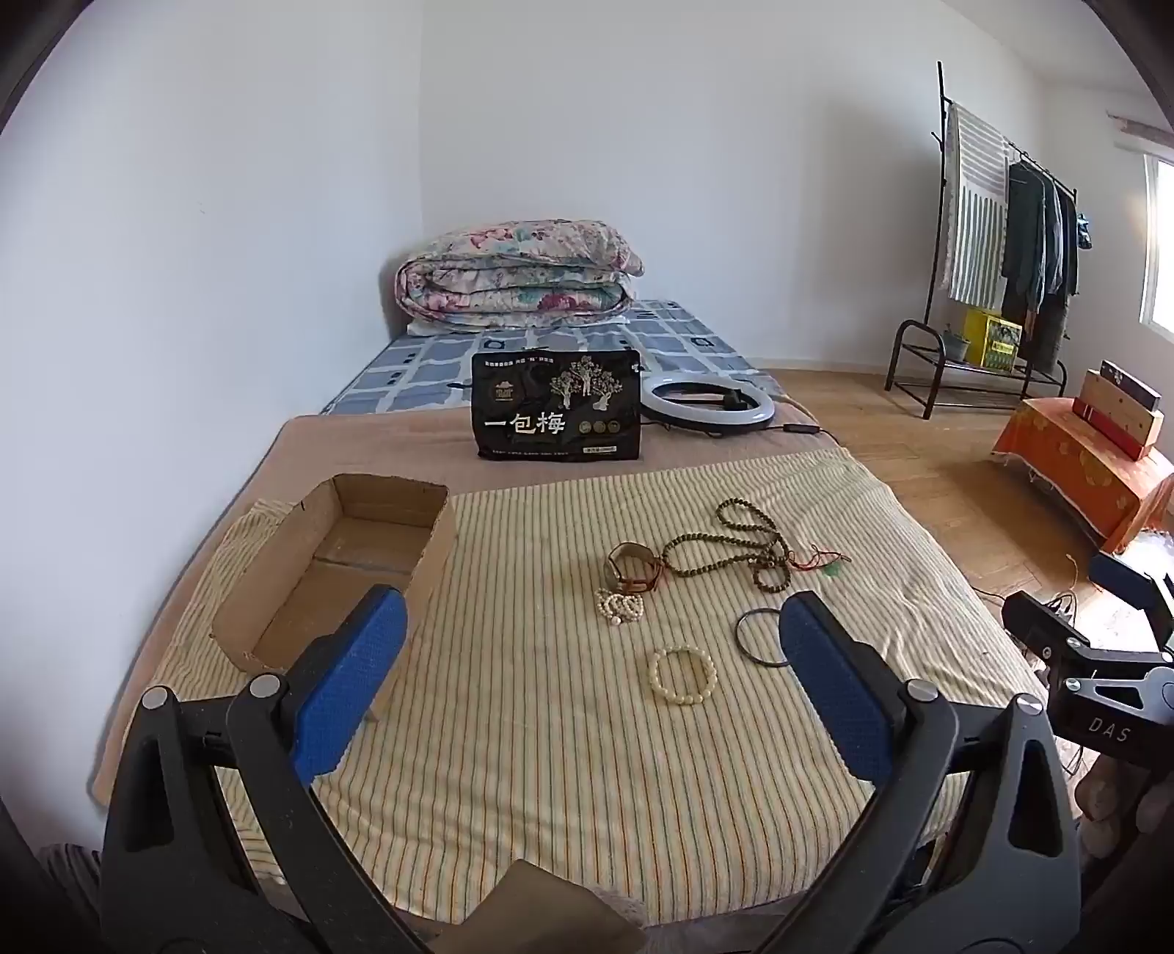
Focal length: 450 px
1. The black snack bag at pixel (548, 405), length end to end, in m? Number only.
0.232
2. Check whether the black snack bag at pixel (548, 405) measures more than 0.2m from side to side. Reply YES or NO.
NO
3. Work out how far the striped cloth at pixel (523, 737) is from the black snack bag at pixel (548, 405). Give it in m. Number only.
0.433
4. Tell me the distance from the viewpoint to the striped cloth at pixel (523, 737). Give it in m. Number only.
0.294
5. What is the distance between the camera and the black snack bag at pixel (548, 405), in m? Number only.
0.620
